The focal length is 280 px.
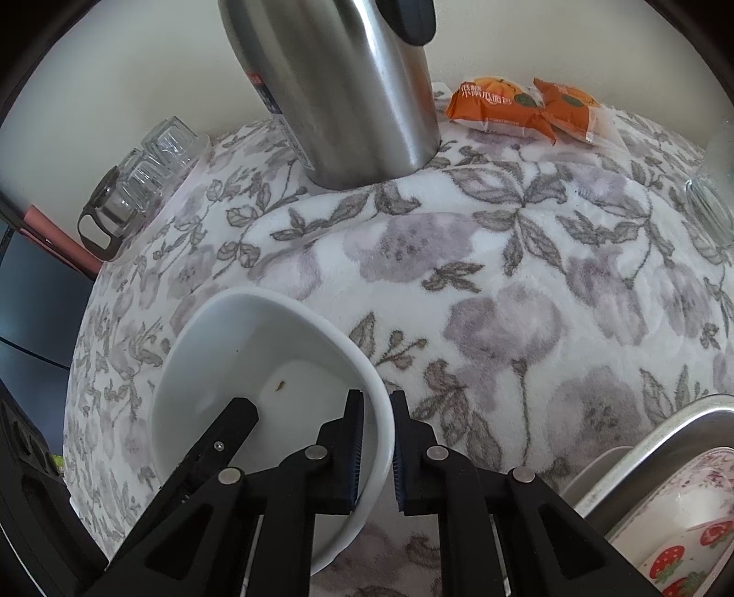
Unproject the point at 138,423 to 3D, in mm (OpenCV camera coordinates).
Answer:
(-222, 94, 186)

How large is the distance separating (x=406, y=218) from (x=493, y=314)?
0.082 m

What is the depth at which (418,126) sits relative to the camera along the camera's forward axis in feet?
0.543

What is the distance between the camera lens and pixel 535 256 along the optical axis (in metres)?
0.146

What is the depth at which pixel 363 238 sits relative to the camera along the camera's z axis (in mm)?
177

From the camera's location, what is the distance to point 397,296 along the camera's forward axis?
0.162 metres

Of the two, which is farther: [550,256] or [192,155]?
[192,155]

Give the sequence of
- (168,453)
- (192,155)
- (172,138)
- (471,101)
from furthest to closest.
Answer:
(192,155)
(172,138)
(471,101)
(168,453)

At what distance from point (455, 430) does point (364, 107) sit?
0.648ft

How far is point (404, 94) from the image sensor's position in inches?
5.54

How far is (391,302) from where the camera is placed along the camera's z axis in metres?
0.162

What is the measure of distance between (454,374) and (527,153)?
7.36 inches

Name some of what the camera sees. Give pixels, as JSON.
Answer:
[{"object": "metal tray", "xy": [651, 441]}]

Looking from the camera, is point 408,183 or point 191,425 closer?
point 191,425

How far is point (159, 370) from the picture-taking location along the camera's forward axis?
0.193 meters

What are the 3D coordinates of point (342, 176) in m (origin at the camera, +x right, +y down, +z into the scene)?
(-0.022, -0.112, 0.194)

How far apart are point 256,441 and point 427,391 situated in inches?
4.14

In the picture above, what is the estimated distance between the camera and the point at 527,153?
6.78 inches
